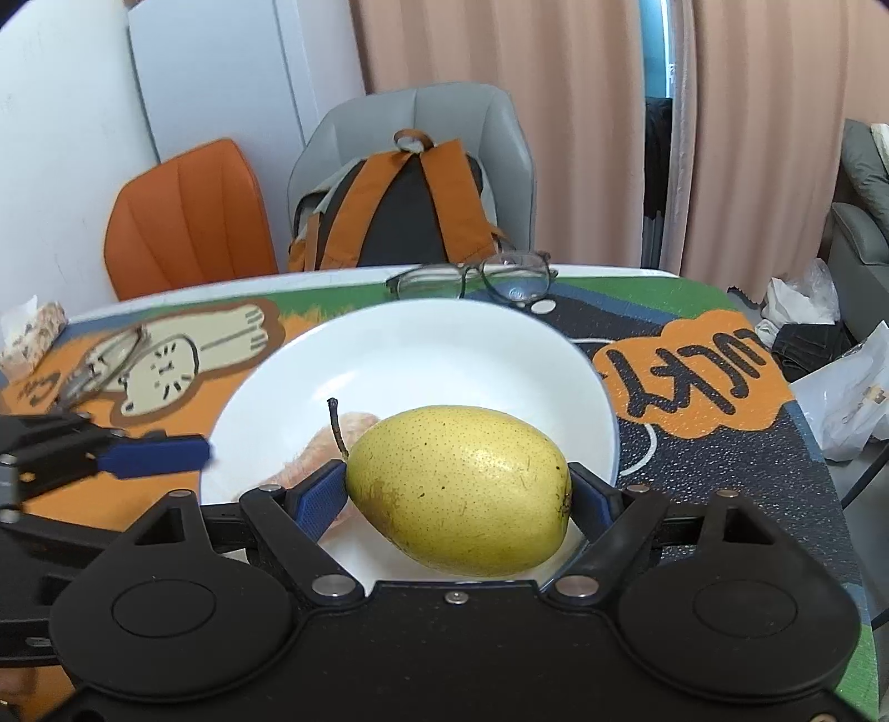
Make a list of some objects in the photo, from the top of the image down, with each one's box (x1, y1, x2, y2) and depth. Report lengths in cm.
1. beige curtain: [352, 0, 644, 266], 101.4 cm
2. white cabinet: [129, 0, 364, 269], 72.7 cm
3. gray chair: [288, 82, 535, 249], 60.5 cm
4. orange and black backpack: [288, 129, 506, 272], 59.1 cm
5. orange chair: [104, 139, 278, 300], 85.0 cm
6. eyeglasses: [386, 251, 557, 305], 33.3 cm
7. white plate: [200, 299, 619, 591], 25.7 cm

